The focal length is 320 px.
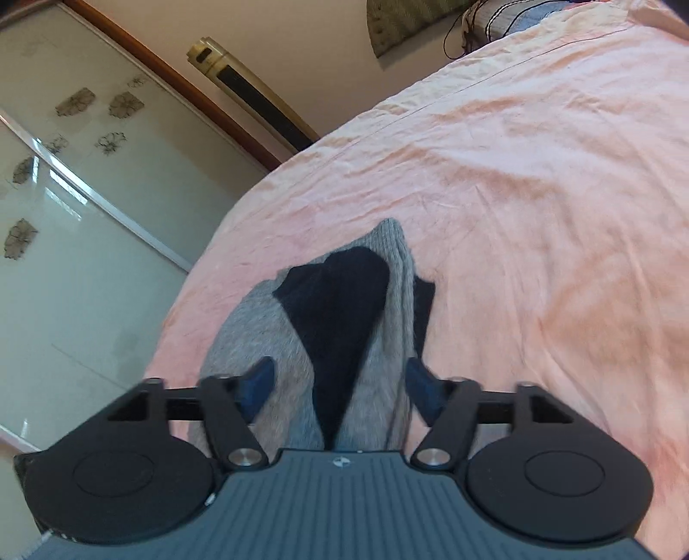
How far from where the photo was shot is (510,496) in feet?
0.142

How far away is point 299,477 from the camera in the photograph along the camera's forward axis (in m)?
0.052

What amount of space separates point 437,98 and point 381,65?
0.894m

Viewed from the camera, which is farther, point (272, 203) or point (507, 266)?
point (272, 203)

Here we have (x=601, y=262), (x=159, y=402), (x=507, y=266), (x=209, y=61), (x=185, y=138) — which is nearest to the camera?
(x=159, y=402)

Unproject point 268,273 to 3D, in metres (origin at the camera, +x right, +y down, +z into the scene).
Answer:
(-0.091, -0.018, 0.400)

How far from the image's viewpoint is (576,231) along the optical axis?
5.75 inches

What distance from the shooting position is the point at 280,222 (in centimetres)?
47.6

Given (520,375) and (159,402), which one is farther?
(520,375)

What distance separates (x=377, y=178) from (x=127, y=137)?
44.74 inches

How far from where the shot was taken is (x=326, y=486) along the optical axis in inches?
1.98

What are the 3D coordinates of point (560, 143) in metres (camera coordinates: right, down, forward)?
(0.167, -0.109, 0.183)

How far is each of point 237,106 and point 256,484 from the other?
61.80 inches

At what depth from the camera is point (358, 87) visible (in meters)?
1.117

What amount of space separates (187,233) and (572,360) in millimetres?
1159

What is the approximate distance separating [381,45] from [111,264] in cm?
120.4

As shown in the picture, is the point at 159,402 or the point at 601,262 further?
the point at 601,262

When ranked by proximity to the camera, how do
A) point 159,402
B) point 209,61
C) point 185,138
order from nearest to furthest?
point 159,402, point 209,61, point 185,138

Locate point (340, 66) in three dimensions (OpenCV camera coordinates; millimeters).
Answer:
(-2, -878, 1057)

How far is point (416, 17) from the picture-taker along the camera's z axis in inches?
32.81

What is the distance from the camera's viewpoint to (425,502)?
46 millimetres

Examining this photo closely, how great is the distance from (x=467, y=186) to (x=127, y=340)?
0.908m

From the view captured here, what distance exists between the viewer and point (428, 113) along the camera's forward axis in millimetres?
354
